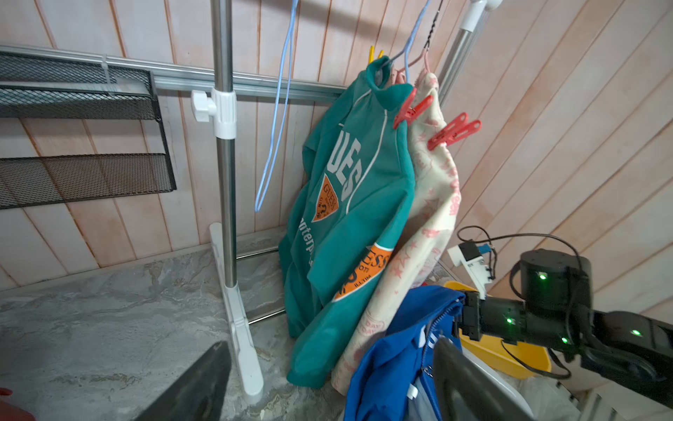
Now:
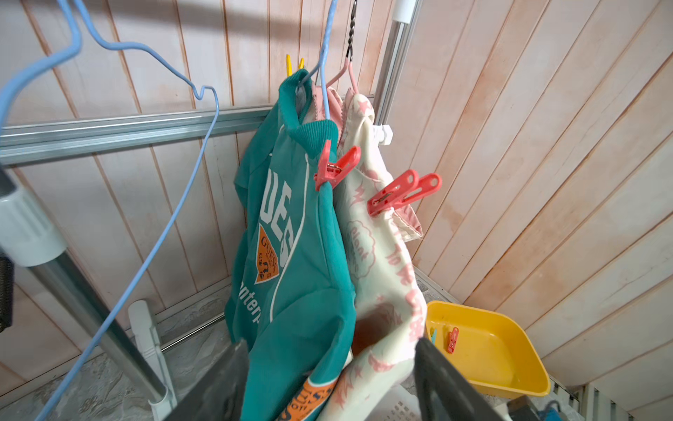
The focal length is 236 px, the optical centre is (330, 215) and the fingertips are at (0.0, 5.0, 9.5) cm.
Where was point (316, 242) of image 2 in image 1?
[392, 156]
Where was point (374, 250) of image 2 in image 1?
[431, 163]
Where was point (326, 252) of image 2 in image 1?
[401, 157]
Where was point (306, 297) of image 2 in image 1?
[379, 191]
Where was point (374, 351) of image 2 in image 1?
[425, 225]
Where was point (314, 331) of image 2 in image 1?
[384, 211]
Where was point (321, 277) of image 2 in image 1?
[392, 177]
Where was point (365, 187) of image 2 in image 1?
[426, 133]
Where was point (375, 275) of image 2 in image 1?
[430, 176]
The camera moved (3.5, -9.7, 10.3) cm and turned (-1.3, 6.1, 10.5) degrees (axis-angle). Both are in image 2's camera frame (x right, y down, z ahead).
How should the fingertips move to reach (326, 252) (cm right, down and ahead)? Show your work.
In image 1: (401, 157)
Lens distortion: small, but non-square pixels can throw off triangulation
Estimated depth ~ 17.1 cm
Right of the camera ~ -0.3 cm
Down from the camera ~ 2.5 cm
Offset = (right, down, depth) - fingertips = (-0.3, 2.5, 17.1) - (0.0, 5.0, 9.5) = (-0.3, -2.5, 7.6) cm
Would the fingertips close on that exact spot? no
